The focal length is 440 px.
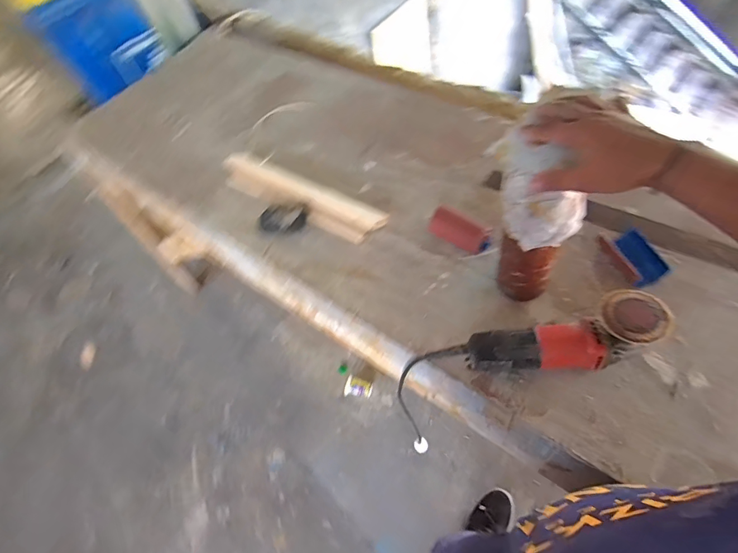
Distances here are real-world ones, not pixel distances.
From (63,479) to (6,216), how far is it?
4.782ft

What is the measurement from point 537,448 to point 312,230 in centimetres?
56.2

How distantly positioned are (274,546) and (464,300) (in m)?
1.005

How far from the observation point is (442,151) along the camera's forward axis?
1011 millimetres

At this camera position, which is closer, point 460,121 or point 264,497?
point 460,121

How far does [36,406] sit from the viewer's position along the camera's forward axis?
1.539m

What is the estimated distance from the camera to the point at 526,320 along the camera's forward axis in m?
0.718

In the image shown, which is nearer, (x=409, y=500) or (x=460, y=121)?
(x=460, y=121)

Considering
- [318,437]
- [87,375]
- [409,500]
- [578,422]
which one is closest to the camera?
[578,422]

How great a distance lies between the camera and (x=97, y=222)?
201.6cm

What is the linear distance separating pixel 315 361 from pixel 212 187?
786 millimetres

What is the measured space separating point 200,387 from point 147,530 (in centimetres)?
45.0

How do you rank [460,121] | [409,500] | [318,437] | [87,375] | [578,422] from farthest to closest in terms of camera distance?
[87,375] > [318,437] > [409,500] > [460,121] > [578,422]

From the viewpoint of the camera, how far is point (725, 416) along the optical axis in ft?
1.930

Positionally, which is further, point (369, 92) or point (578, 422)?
point (369, 92)

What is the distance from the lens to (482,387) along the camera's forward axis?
2.149ft

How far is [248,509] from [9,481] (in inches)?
31.92

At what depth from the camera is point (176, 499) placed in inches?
53.53

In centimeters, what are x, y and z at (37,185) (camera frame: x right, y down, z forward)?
(-169.0, -46.3, 222.5)

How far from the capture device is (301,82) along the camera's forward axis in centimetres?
113.1

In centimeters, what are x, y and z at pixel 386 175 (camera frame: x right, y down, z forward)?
(3.9, -22.3, 96.0)

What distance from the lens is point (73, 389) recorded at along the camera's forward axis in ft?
5.178

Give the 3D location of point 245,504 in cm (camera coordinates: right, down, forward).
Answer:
(-37.7, 69.6, 133.2)
